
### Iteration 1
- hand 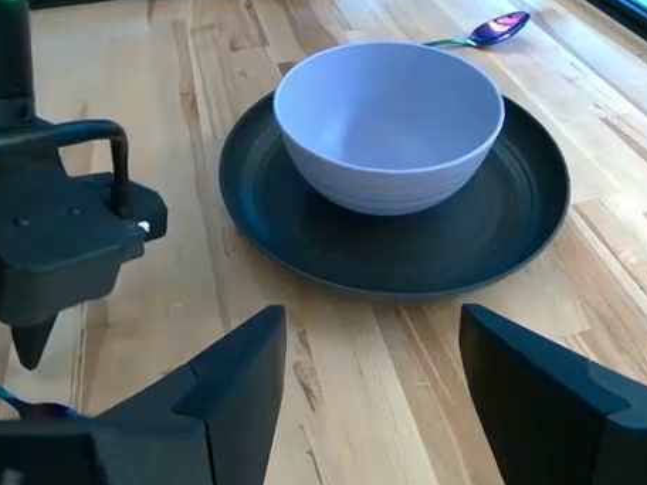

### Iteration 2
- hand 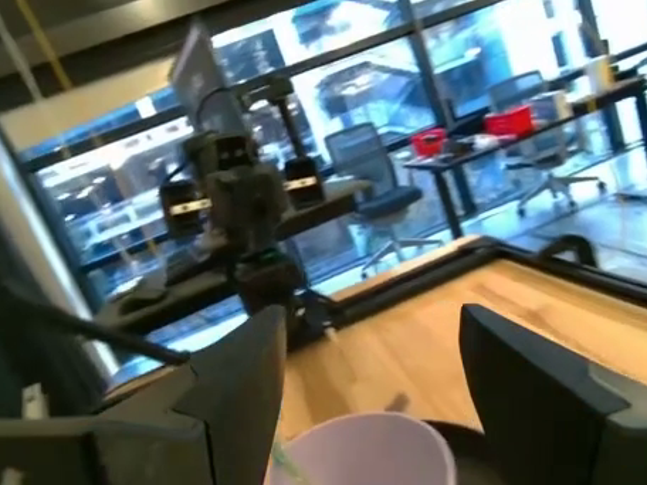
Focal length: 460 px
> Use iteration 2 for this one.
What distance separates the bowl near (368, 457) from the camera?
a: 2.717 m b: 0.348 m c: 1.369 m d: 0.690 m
b
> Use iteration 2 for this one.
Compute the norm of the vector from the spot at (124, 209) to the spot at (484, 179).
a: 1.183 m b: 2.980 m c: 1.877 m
b
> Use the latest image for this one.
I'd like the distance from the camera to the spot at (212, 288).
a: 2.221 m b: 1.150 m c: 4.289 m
b
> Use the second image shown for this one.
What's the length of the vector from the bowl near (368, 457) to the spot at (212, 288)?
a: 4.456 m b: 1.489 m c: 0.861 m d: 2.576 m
c
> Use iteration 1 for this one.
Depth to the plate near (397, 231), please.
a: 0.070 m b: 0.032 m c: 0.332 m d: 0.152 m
c
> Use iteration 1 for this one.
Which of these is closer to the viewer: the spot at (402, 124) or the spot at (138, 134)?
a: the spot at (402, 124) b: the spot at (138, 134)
a
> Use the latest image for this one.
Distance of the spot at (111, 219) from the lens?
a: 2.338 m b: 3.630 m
b
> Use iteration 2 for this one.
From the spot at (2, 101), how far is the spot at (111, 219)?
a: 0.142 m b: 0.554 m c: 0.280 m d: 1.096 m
d
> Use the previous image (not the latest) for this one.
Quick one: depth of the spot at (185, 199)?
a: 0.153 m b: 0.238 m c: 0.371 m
c
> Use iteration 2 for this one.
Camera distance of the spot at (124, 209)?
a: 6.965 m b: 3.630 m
b
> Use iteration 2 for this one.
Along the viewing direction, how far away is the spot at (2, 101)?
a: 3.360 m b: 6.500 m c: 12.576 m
a
